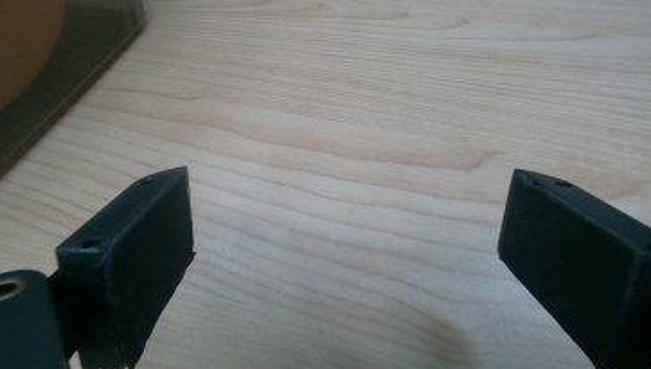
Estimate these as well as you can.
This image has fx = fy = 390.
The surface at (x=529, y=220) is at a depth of 8.9 centimetres.
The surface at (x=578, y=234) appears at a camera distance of 7.6 centimetres.
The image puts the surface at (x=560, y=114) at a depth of 17.0 centimetres.
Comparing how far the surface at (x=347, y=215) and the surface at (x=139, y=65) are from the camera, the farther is the surface at (x=139, y=65).
